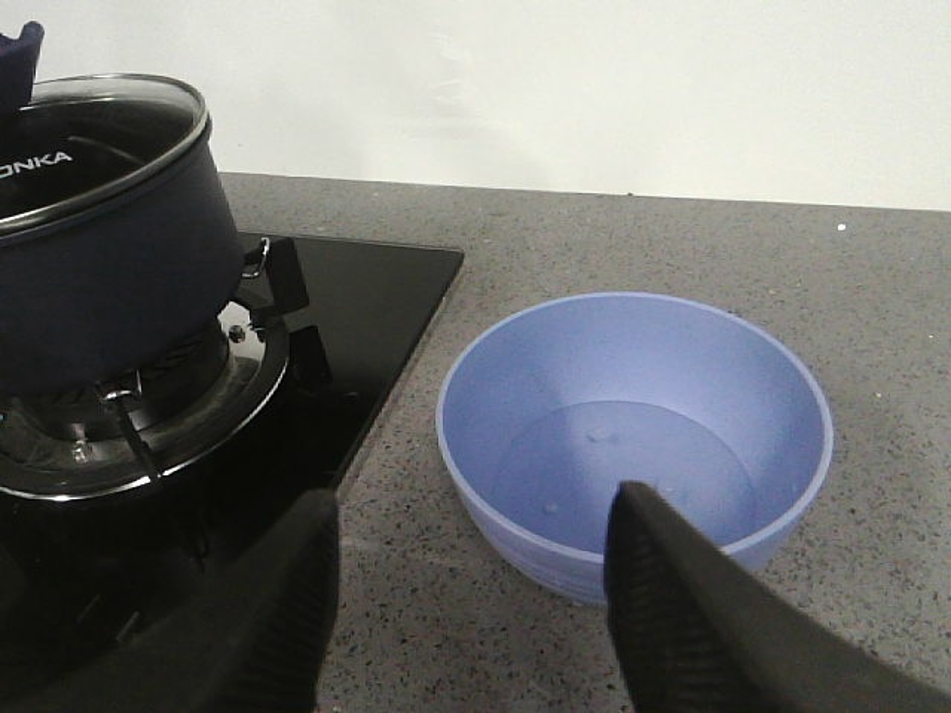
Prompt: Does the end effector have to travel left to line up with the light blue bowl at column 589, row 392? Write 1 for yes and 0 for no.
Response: 0

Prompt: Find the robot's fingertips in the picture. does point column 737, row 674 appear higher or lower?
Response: lower

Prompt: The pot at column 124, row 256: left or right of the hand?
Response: left

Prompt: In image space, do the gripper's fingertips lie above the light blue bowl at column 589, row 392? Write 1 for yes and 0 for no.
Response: 0

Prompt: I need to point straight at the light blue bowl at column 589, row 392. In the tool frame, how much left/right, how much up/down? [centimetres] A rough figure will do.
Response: right: 6 / down: 8

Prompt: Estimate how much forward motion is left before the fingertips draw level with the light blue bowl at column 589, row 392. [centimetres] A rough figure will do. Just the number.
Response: 23

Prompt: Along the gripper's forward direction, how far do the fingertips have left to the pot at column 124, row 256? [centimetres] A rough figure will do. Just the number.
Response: 21

